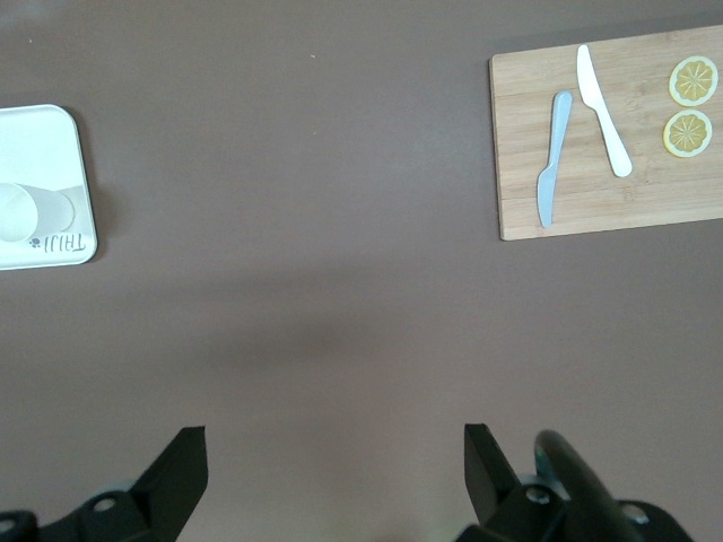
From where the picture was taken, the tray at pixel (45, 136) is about 60.0 centimetres away.
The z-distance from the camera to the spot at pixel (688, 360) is 61.5 centimetres.
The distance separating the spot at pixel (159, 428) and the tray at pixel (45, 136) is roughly 45.3 centimetres.
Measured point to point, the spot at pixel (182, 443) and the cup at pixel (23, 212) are 59.9 centimetres apart.
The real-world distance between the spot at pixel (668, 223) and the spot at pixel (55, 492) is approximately 99.8 centimetres.
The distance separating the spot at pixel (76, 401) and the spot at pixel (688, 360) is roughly 90.9 centimetres.
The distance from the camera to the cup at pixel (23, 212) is 56.8 centimetres.
